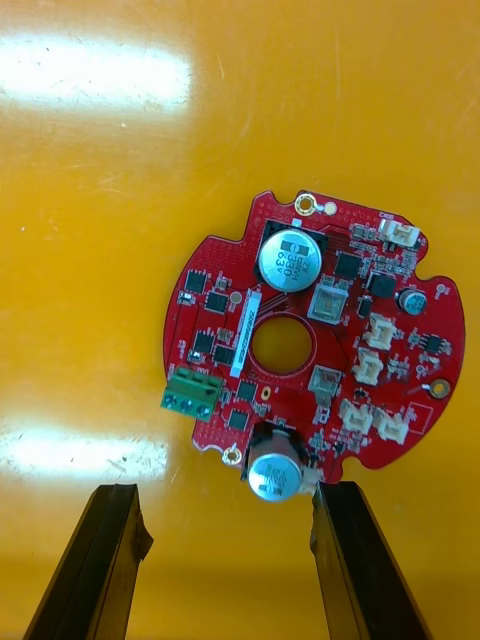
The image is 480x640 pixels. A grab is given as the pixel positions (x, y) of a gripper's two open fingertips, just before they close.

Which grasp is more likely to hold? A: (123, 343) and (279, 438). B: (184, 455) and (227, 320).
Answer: B

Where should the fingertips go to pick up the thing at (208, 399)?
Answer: [[180, 429], [211, 345]]

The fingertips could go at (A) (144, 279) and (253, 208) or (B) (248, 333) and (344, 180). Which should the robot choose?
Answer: B

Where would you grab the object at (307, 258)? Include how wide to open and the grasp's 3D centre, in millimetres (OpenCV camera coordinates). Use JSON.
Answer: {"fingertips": [[228, 287], [349, 223]], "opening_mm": 38, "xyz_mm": [16, -15, 110]}

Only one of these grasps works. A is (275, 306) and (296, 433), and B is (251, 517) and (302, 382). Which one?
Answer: B

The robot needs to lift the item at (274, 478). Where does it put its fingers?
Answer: [[216, 451], [336, 454]]

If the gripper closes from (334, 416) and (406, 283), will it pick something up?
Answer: No

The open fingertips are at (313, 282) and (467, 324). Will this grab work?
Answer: No

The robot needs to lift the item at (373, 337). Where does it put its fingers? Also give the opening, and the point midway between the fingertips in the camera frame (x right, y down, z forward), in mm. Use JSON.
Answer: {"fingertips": [[323, 333], [418, 360]], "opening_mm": 29, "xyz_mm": [42, 11, 116]}

